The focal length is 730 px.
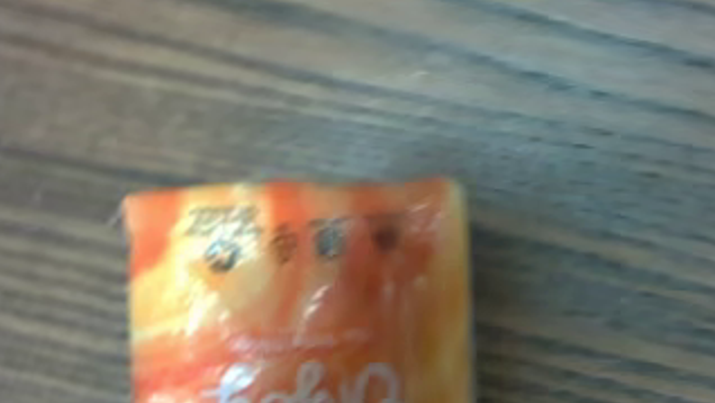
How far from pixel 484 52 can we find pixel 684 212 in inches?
1.77

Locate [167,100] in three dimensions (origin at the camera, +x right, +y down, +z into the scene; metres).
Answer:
(-0.035, -0.018, 0.138)

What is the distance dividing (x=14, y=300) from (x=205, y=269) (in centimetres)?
5.7

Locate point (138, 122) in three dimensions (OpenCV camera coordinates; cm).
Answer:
(-4.0, -1.4, 13.8)

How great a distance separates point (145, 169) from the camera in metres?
0.138

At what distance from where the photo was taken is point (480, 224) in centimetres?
12.9

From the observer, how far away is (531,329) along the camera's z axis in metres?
0.127

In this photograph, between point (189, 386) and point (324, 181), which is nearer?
point (189, 386)

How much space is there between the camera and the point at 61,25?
0.141 m

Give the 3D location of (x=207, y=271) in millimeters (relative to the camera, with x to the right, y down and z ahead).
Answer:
(-21, 10, 104)

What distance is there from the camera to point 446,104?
13.1 cm

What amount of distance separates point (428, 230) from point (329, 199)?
0.58 inches

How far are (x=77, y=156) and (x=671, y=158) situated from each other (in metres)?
0.108

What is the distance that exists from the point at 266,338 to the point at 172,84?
58mm

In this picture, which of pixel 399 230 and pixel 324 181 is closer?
pixel 399 230

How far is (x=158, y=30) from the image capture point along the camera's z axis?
0.138 metres

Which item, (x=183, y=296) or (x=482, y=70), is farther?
(x=482, y=70)

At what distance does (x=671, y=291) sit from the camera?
12.4 centimetres

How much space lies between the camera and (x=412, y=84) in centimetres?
13.2

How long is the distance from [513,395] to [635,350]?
0.075 feet

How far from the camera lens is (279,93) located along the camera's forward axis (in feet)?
0.443
